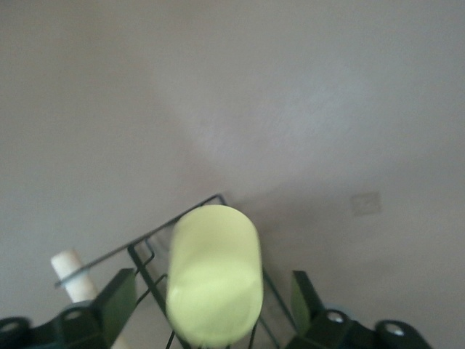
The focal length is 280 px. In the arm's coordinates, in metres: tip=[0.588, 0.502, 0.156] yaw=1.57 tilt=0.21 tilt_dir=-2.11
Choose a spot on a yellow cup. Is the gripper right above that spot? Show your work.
Yellow cup: pixel (214, 273)
Where the gripper would land: (216, 277)
Gap right in the image ≈ -0.001 m
Gap up in the image ≈ 0.002 m
Image right, in the arm's axes = (cos(yaw), sin(yaw)) = (cos(1.57), sin(1.57)) = (0.001, 1.000)
Image up, in the arm's axes = (-sin(yaw), cos(yaw)) = (-1.000, 0.001)
Move = gap right × image right + gap up × image up = -0.001 × (0.001, 1.000) + 0.002 × (-1.000, 0.001) = (-0.002, -0.001) m
Goal = tip + move = (0.588, 0.502) + (-0.002, -0.001) = (0.586, 0.501) m
Length of the move = √((-0.002)² + (-0.001)²) = 0.002 m
Lined up (within 0.02 m)? 0.002 < 0.02, so yes
